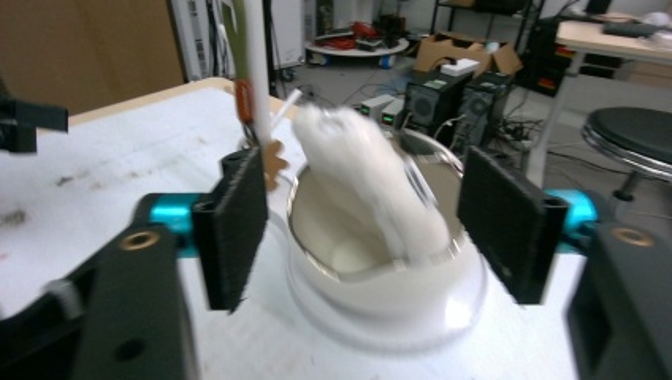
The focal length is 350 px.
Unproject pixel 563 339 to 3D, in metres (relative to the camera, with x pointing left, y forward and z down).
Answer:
(-0.166, 0.249, 0.109)

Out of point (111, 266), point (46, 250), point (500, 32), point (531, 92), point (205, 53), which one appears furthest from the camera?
point (500, 32)

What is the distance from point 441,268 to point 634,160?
32.96 inches

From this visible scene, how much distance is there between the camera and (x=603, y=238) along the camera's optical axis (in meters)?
0.07

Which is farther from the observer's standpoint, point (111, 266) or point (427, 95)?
point (427, 95)

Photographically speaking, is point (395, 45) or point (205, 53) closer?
point (205, 53)

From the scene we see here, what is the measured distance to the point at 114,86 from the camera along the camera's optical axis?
1.72 m

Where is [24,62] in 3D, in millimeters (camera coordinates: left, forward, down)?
(1306, 1440, -535)

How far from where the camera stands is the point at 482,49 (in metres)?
2.27

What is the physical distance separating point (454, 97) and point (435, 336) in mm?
1557

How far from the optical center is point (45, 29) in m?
1.44

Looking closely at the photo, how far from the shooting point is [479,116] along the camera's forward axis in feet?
5.33

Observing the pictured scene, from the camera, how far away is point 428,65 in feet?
8.21

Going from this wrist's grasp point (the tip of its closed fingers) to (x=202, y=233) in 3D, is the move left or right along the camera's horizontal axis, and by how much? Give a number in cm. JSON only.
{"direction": "left", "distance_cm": 3.8}

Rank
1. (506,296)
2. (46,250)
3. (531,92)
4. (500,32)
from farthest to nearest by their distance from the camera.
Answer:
(500,32)
(531,92)
(46,250)
(506,296)

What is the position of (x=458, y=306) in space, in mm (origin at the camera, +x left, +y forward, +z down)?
(-92, 255, 87)

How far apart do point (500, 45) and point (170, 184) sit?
2.60m

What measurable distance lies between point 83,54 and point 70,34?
0.09m

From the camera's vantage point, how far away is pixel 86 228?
32.8cm

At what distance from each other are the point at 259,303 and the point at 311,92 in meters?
2.31

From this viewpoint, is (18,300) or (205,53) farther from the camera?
(205,53)

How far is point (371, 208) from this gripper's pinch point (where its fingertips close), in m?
0.07

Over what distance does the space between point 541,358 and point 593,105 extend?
5.515 feet

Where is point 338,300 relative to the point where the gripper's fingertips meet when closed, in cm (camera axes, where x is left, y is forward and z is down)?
(0.7, 11.6, 6.7)

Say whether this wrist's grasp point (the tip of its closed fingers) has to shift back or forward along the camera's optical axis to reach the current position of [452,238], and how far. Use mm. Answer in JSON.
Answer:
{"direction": "forward", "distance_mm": 86}

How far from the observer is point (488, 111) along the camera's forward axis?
1596mm

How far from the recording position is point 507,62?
2342 mm
